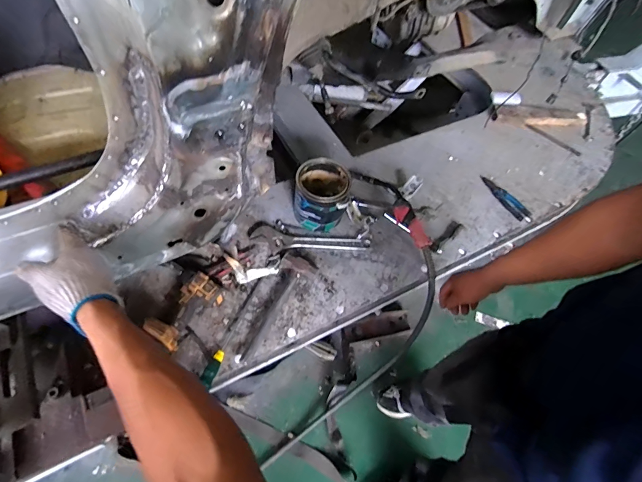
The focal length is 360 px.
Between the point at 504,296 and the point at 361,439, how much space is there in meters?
0.963

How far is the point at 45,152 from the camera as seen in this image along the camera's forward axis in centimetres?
74.0

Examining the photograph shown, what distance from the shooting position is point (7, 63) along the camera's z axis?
81.6 cm

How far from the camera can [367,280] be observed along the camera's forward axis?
3.442 ft

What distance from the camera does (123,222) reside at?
517 millimetres

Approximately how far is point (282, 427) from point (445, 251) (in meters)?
0.849

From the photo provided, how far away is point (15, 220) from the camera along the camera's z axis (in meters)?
0.490

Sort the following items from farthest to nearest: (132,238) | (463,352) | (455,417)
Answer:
(463,352) > (455,417) > (132,238)

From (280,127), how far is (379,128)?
3.308 feet

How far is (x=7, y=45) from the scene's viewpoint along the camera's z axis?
2.644 feet

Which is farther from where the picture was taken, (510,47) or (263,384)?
(263,384)

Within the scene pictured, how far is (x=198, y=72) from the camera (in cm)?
37.6

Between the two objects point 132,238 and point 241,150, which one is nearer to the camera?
point 241,150

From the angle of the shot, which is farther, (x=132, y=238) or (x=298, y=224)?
(x=298, y=224)

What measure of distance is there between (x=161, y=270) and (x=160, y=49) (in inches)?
30.60

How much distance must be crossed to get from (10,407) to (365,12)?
3.354 ft

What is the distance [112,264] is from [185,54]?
361mm

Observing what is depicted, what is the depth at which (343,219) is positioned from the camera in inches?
45.43

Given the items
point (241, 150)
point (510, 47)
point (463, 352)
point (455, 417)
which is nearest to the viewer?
point (241, 150)

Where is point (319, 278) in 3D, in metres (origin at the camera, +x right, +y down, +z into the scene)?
(-0.005, 0.107, 1.033)

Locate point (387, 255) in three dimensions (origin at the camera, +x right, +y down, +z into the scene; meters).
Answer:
(0.202, 0.044, 1.106)

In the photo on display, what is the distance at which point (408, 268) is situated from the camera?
3.589 feet

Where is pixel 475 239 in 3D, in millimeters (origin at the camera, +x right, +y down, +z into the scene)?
(500, -5, 1195)
